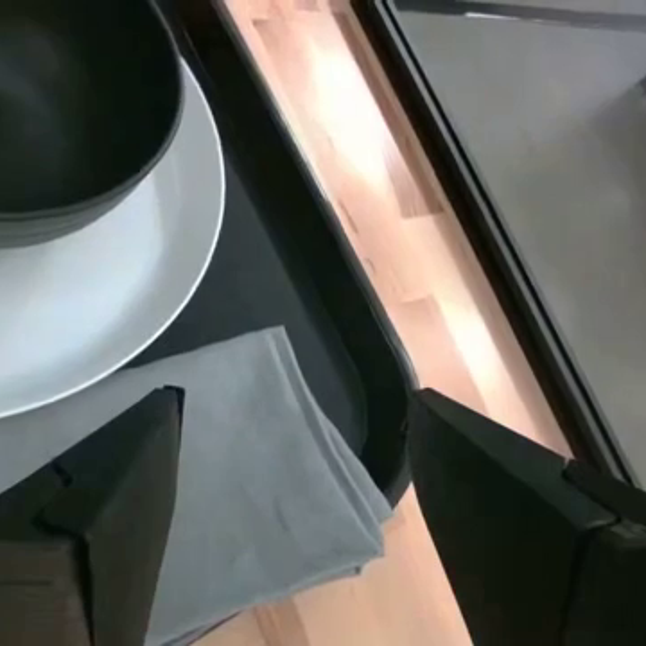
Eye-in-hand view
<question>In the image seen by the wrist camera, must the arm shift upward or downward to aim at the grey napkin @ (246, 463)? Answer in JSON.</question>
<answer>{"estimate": "down"}</answer>
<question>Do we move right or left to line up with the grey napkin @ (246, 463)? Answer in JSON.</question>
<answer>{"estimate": "left"}</answer>
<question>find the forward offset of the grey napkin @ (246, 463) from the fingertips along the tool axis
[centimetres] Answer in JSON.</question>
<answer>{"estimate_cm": 12.3}</answer>
